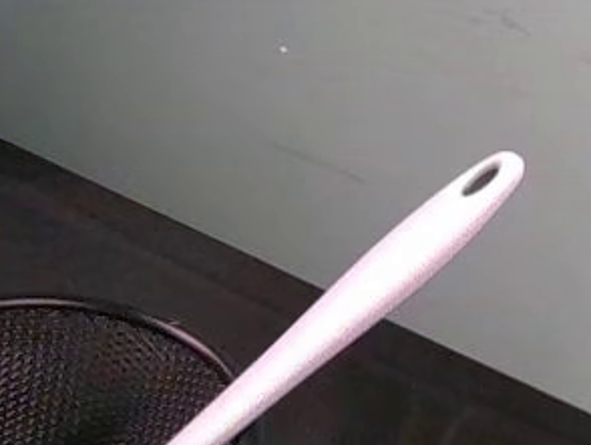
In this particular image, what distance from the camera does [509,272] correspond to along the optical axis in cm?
73.3

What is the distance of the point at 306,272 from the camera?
826 millimetres

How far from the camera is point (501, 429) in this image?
0.376 metres

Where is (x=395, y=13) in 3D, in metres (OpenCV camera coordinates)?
(0.089, -0.184, 0.704)

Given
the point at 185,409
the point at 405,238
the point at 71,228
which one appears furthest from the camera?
the point at 71,228

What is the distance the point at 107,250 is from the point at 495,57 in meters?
0.397

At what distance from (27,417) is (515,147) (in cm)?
55.6

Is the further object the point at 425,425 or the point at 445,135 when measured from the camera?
the point at 445,135

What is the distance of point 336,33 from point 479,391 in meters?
0.427

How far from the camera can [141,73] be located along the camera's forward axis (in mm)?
836

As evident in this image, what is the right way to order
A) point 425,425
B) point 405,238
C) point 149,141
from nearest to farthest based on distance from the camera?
1. point 405,238
2. point 425,425
3. point 149,141

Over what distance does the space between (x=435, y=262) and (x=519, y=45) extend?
0.539 meters

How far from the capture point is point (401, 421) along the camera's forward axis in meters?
0.368

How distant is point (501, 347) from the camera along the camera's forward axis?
2.497ft

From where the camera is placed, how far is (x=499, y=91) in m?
0.685

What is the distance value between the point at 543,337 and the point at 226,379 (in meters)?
0.595

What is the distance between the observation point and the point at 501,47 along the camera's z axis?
0.673 meters

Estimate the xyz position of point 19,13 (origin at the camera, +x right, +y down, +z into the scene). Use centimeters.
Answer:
(-28.3, -21.6, 87.8)

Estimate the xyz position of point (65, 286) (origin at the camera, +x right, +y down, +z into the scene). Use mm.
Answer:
(-110, 32, 400)

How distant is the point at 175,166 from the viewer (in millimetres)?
854

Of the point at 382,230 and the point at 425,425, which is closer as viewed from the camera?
the point at 425,425

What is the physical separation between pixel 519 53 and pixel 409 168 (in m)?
0.147

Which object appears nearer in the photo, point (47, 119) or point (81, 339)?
point (81, 339)
